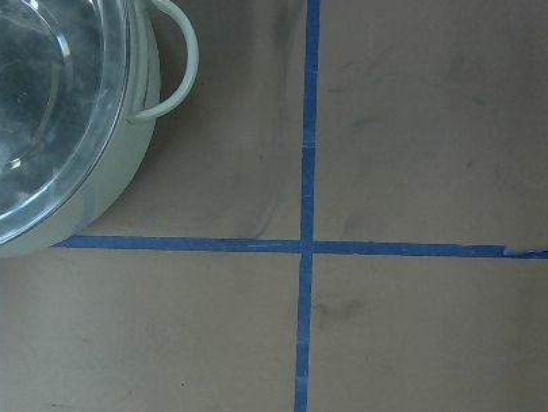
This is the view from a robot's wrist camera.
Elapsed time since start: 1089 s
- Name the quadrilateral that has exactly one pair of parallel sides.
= A quadrilateral with exactly one pair of parallel sides is called a trapezoid, or a trapezium in British English.
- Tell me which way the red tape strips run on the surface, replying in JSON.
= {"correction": "The tape strips are blue, not red.", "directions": ["vertical", "horizontal"]}
- Range to the spot at pixel [8, 397]? In m, please. Just the number.
= 0.468
- At what distance from the camera does the spot at pixel [489, 357] appear? In m, please. Just the number.
= 0.490
- Measure the spot at pixel [533, 405] to the lid at [6, 114], straight line. In m, please. Just the number.
= 0.438
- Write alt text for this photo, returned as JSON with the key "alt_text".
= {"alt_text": "Top-down view of a pale pot with a clear lid on a brownish-grey surface marked with crossing strips of blue tape."}
- I want to know how far the lid at [6, 114] is from the camera. In m, please. Just the number.
= 0.370
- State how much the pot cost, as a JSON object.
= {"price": null, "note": "The photo doesn't show what the pot cost, so I can't tell."}
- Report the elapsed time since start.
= The elapsed time since start is 1089 s.
